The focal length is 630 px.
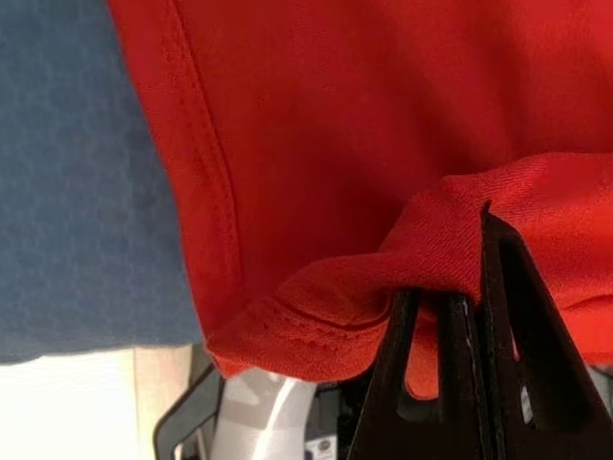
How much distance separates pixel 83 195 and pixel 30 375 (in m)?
0.72

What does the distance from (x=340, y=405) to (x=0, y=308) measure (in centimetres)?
53.6

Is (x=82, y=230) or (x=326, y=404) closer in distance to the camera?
(x=82, y=230)

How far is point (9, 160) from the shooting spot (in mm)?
150

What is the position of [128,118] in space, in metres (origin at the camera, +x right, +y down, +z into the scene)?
(-0.038, -0.024, 0.146)

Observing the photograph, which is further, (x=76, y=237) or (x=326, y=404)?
(x=326, y=404)

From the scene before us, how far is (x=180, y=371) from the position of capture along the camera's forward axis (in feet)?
2.81

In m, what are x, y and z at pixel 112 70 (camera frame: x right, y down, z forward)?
(-0.039, -0.033, 0.140)

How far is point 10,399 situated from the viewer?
0.80 m

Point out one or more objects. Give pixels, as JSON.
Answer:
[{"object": "red cloth", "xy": [544, 91]}]

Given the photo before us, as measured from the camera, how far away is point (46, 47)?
5.36 inches

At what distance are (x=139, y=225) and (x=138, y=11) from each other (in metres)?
0.05

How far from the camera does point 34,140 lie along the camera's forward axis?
0.15 meters

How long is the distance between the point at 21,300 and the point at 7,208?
0.107 feet

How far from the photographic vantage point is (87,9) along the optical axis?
0.13m

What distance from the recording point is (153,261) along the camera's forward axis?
17.5cm

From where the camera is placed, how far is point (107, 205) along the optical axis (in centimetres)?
16.0
